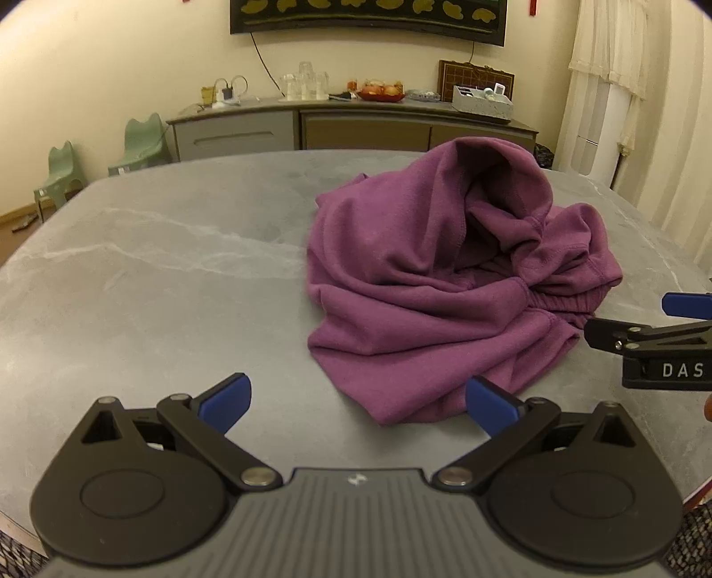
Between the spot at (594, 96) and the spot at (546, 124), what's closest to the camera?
The spot at (594, 96)
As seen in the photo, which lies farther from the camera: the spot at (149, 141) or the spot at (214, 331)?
The spot at (149, 141)
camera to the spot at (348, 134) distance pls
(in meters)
Around 1.51 m
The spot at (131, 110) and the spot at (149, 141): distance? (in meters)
Around 0.30 m
